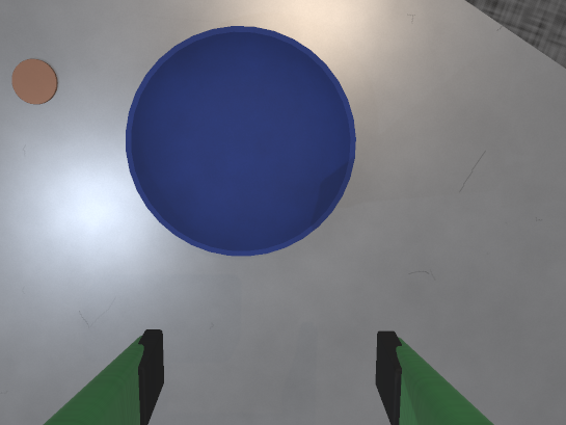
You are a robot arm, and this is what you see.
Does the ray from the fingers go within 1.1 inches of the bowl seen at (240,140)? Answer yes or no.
no

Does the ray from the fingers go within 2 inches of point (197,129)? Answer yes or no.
no

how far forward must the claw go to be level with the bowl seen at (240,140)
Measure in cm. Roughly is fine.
approx. 13 centimeters

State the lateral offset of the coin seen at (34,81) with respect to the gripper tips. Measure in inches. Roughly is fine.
left 5 inches

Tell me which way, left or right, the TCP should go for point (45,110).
left

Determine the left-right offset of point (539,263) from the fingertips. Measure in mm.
right 168 millimeters

